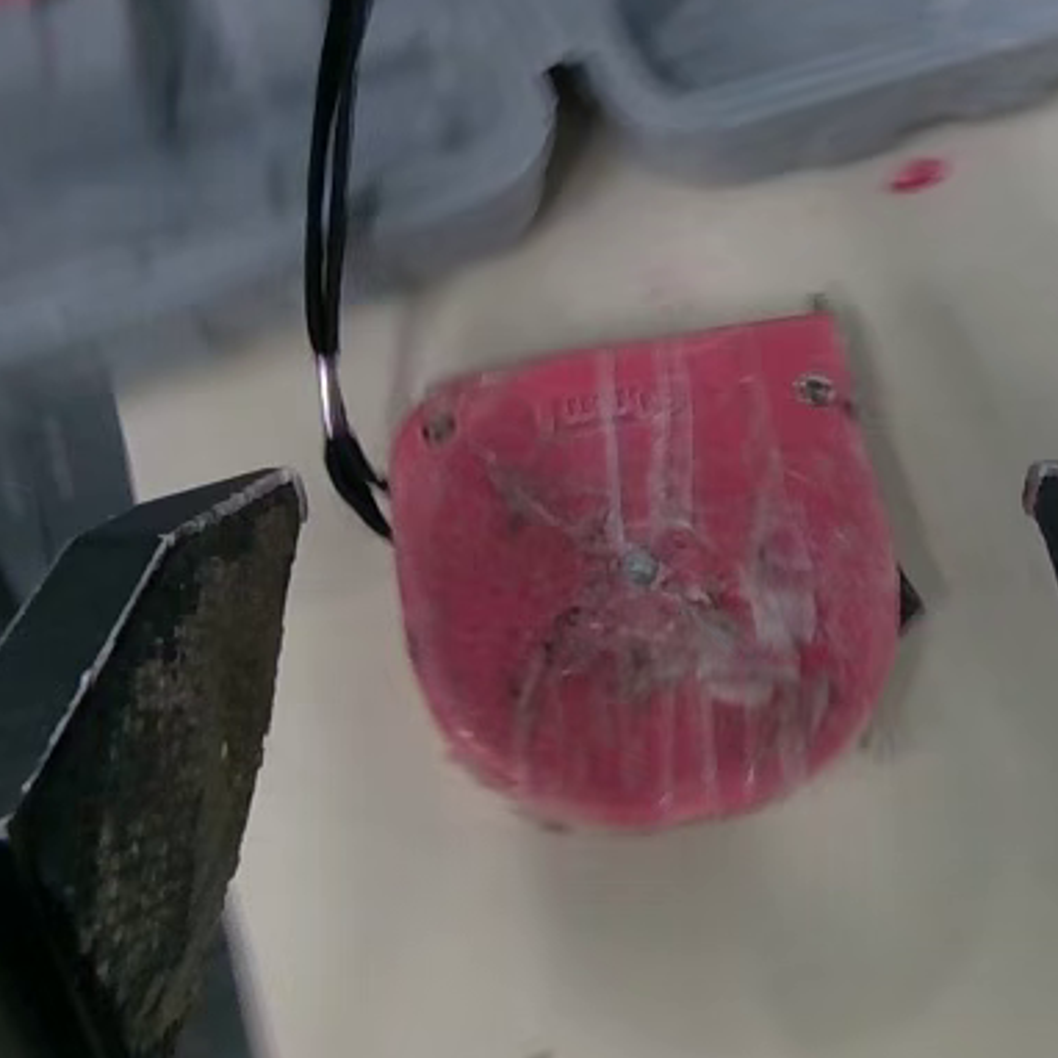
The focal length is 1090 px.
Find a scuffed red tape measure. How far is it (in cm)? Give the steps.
Pixel: (646, 555)
Endpoints: (408, 628), (887, 539)
Apparent span = √((887 - 408)² + (628 - 539)²) = 487 px
Real span ≈ 5.6 cm
Distance = focal length · real span / apparent span = 1090 · 5.6 / 487 = 12.5 cm
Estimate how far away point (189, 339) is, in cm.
14.4
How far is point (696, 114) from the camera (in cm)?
14.8
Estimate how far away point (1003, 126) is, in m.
0.16
